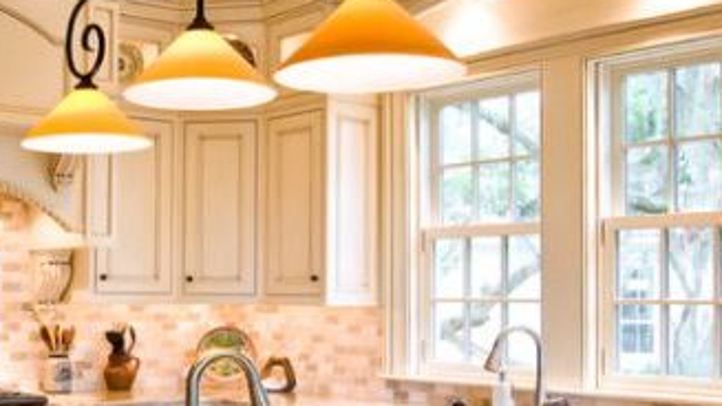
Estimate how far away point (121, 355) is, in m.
5.711
